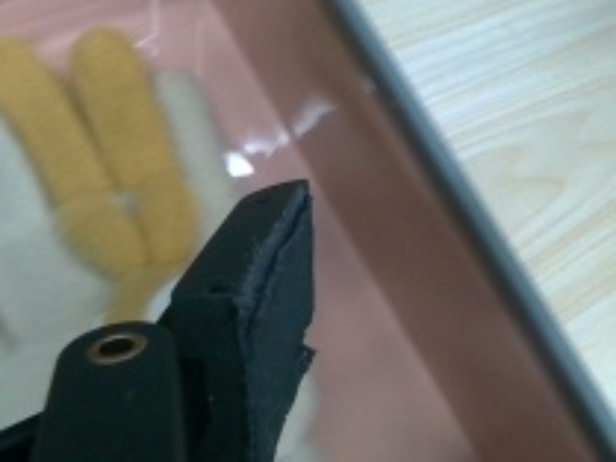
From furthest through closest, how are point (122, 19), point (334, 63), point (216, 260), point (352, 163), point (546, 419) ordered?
point (122, 19) → point (352, 163) → point (334, 63) → point (546, 419) → point (216, 260)

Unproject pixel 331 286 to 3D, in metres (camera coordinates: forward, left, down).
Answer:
(0.231, -0.009, 0.020)

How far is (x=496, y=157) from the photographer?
252mm

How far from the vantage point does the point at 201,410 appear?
77 mm

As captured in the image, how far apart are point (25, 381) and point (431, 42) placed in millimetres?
190

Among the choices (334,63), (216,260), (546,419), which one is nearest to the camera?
(216,260)

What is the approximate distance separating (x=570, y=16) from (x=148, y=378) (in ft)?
0.891

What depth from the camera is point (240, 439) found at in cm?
7.7

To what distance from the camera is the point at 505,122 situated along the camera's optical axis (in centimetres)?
25.6

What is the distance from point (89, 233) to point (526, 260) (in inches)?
6.04

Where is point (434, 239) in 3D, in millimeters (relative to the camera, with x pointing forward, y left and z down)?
(171, -35, 2)

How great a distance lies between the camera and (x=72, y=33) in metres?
0.248

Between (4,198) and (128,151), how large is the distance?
35 mm

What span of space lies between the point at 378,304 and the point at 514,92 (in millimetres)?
110

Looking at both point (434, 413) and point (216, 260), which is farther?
point (434, 413)

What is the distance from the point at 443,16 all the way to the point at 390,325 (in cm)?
13.6

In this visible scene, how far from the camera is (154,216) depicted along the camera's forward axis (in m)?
0.193

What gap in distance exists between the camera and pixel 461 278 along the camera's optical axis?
167mm

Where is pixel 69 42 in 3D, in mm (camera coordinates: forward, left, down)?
(246, 85, -69)

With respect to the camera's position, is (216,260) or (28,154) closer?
(216,260)

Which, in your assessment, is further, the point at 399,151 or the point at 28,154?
the point at 28,154

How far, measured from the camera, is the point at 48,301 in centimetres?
18.3

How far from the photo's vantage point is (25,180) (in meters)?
0.199
